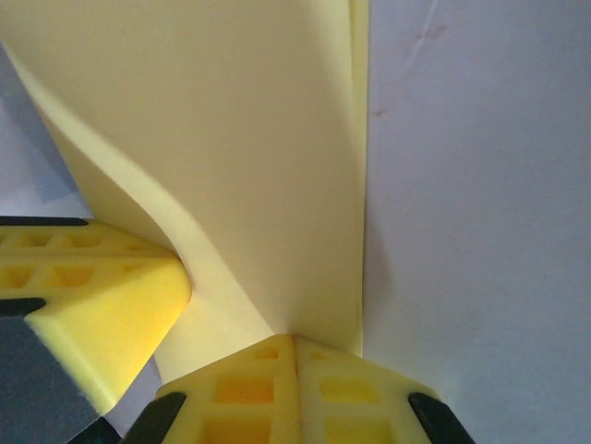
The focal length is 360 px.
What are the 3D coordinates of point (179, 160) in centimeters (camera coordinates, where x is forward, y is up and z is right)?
(8.4, 1.4, -2.6)

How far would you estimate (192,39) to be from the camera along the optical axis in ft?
0.216

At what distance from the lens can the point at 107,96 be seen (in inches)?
3.39

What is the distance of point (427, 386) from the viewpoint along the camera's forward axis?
0.069 m

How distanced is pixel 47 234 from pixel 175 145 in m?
0.059

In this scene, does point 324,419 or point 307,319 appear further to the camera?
point 307,319

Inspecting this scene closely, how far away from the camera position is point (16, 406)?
8.2cm

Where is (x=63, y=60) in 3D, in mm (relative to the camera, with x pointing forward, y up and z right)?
(89, 40, -57)

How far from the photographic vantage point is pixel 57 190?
0.442 feet

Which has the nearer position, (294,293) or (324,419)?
(324,419)

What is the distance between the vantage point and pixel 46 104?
0.335 ft

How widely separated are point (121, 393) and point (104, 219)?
55mm

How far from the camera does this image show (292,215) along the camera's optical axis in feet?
0.242

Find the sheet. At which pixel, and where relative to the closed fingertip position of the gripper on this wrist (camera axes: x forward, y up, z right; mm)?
(239, 139), offset (-22, 50, -12)

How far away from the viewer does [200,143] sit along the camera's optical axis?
7.8cm

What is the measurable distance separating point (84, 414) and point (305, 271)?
0.221 feet
